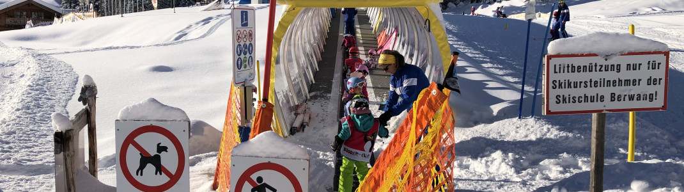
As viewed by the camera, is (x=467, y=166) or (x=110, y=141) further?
(x=110, y=141)

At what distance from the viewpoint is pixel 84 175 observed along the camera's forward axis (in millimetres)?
5141

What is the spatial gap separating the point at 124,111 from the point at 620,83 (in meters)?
3.11

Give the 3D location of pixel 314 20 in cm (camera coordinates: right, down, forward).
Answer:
(-70, -196, 1559)

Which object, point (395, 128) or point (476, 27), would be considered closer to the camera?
point (395, 128)

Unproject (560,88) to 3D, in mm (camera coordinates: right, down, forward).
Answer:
(1394, -47, 3848)

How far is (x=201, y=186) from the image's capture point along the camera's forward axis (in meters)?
6.48

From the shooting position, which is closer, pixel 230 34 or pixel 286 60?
pixel 286 60

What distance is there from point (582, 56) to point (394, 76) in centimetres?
331

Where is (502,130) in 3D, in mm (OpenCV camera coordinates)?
(2135, 456, 8031)

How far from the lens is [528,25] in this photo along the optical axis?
8.26m

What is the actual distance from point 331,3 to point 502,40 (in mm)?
12031

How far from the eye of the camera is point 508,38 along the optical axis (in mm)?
18828

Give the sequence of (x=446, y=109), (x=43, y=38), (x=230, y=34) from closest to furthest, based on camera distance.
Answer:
1. (x=446, y=109)
2. (x=230, y=34)
3. (x=43, y=38)

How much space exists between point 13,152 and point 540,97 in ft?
26.2

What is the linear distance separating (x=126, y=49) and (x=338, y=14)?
9039mm

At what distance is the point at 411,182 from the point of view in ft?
14.5

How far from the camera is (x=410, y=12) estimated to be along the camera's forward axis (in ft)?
38.4

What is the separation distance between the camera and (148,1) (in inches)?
3059

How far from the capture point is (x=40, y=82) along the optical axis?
51.9 feet

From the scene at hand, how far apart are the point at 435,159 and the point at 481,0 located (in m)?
60.5

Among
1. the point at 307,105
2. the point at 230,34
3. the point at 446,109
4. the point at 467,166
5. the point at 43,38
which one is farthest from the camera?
the point at 43,38

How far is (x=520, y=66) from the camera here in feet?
46.0
